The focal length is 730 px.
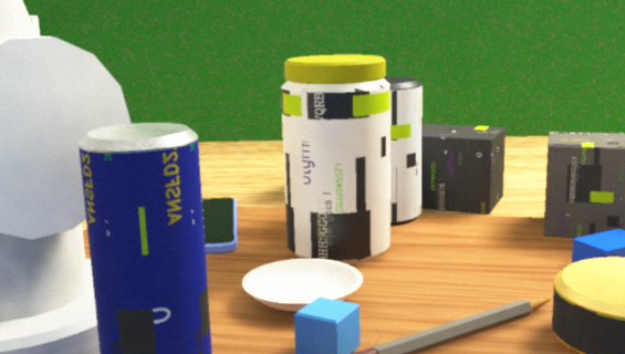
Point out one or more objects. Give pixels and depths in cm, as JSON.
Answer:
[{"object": "can", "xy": [148, 267], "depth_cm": 32.4}, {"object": "jar", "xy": [336, 157], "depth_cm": 51.5}, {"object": "pencil", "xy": [441, 334], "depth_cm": 40.6}]

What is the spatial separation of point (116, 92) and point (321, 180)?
0.184 meters

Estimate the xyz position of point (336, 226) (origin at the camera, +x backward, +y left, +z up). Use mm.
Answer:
(-526, -18, -35)

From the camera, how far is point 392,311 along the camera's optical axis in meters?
0.458

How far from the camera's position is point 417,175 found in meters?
0.628

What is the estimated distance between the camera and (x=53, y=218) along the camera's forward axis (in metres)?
0.363

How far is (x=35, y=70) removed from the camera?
346 mm

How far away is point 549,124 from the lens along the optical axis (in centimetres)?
100.7

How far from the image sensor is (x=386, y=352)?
0.388m

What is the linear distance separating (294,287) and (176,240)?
176 mm

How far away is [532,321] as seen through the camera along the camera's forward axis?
437mm

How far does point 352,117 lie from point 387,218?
88mm

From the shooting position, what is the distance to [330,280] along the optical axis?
0.497 meters

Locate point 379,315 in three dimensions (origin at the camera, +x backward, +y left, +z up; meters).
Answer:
(-0.452, -0.042, -0.085)
